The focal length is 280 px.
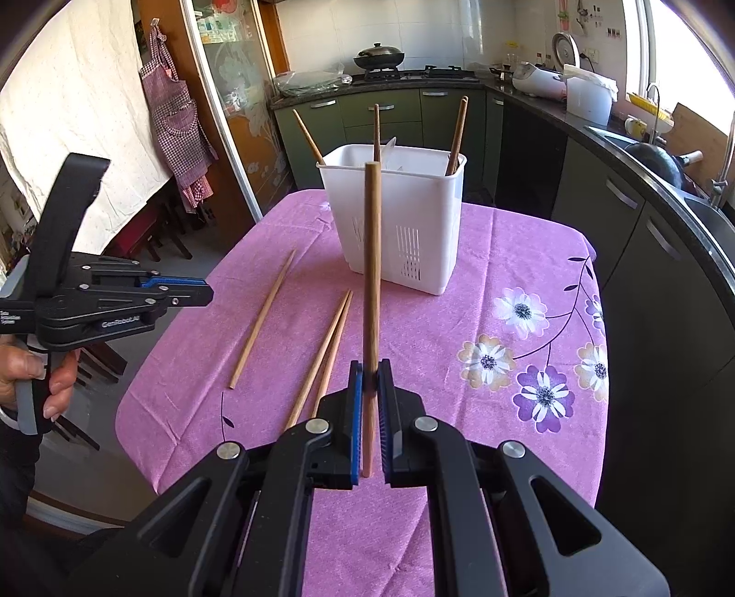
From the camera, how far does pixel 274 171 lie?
4.988 ft

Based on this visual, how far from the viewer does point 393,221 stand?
0.903 feet

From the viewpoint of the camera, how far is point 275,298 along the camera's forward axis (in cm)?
37.4

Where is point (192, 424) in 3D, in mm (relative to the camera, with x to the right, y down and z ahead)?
(-203, 142, 266)

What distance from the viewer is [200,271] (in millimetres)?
1665

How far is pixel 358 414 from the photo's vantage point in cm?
8.9

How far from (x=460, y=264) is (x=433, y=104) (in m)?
1.478

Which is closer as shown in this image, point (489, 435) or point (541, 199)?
point (489, 435)

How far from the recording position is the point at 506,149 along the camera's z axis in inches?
45.95

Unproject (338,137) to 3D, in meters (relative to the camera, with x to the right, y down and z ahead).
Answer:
(-0.161, -1.025, 1.528)

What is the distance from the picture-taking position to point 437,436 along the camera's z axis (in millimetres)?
72

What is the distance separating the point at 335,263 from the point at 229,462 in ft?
1.154

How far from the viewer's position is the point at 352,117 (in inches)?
55.84

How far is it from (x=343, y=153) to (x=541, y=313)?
0.986ft

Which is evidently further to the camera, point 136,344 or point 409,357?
point 136,344

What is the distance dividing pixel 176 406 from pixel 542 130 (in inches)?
51.25

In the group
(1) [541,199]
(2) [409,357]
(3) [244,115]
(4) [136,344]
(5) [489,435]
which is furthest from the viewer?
(4) [136,344]
